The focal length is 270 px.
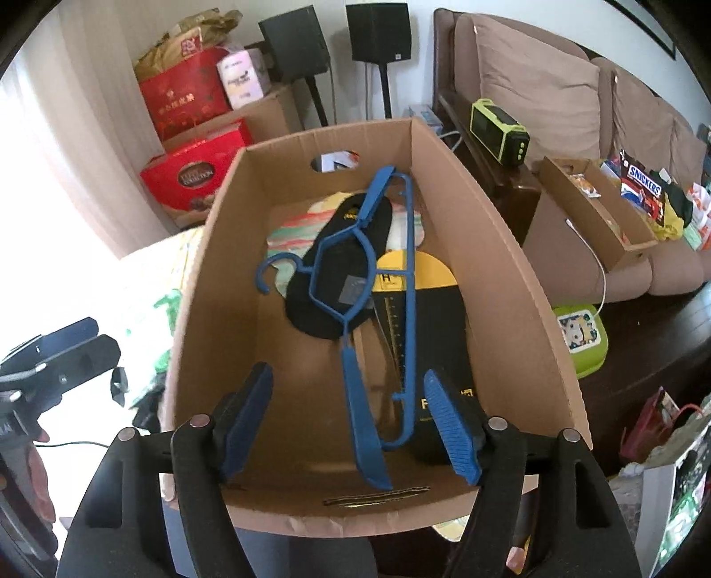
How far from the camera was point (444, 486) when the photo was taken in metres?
0.13

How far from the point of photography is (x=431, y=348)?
23.7 cm

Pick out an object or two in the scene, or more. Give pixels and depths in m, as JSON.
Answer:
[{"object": "black-and-yellow printed card pack", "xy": [427, 285], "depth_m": 0.274}, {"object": "pastel striped round-edged sheet", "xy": [293, 236], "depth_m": 0.342}]

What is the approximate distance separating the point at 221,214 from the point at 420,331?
21.8 cm

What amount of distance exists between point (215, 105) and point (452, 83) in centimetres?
79.6

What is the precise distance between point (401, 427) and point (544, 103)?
0.93m

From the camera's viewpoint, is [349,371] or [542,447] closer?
[542,447]

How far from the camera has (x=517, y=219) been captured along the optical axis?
43.1cm

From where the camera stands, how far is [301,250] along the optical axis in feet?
1.06

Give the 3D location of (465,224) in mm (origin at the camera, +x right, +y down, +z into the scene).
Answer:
(106, -64, 227)

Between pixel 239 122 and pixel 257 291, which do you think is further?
pixel 239 122

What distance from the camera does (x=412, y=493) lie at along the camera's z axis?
0.439ft

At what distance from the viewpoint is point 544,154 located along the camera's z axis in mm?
584

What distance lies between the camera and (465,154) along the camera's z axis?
580 mm

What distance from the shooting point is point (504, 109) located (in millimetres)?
553

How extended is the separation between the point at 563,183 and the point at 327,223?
0.66 metres

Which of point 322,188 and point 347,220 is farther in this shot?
point 322,188

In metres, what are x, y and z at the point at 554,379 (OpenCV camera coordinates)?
(0.116, 0.047, 0.117)
